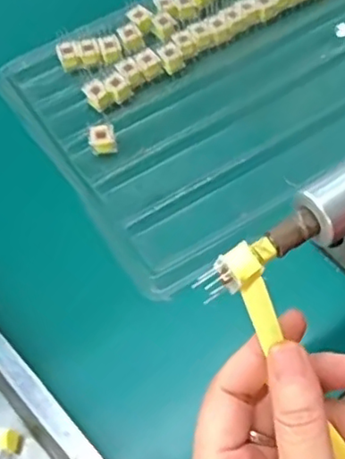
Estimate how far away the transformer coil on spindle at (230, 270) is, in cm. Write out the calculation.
Opposite edges: (206, 293), (271, 240)
Real size ≈ 3.1 cm
Apparent size = sqrt((271 - 206)^2 + (293 - 240)^2) = 84 px
Focal length ≈ 610 px
Depth = focal length * real size / apparent size = 610 * 3.1 / 84 = 22.5 cm
